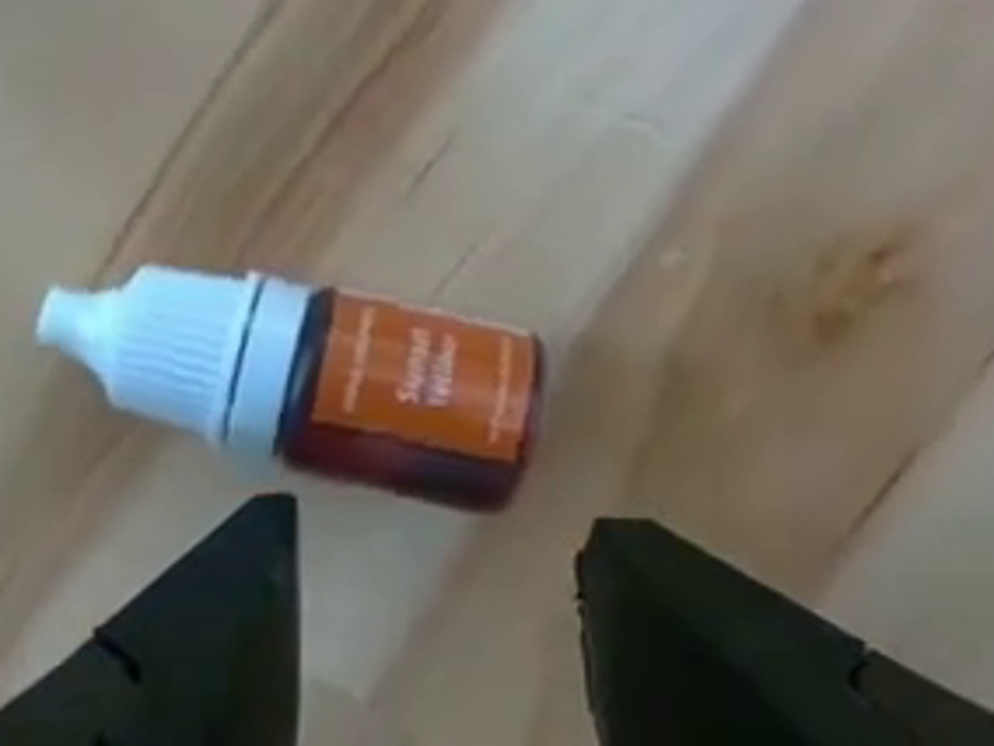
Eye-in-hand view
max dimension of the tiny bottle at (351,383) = 0.05 m
